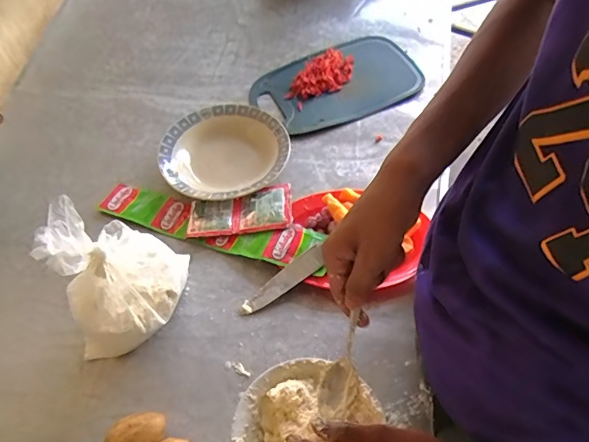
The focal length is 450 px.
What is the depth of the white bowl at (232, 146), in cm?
73.1
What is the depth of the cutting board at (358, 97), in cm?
81.7
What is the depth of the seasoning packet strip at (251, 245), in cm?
68.1
